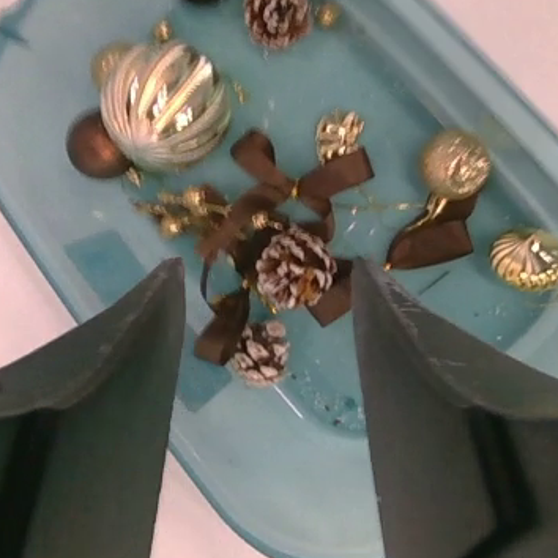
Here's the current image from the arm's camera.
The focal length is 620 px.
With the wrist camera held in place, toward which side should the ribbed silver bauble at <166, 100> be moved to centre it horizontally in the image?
right
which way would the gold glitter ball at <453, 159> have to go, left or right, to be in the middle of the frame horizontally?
left
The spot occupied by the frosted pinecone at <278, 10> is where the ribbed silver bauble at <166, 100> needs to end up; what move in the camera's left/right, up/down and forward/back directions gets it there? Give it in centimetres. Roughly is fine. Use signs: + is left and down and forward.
[-6, -5, 1]
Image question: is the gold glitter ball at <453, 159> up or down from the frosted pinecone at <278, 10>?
down
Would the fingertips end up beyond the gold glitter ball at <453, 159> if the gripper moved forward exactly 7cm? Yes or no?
no
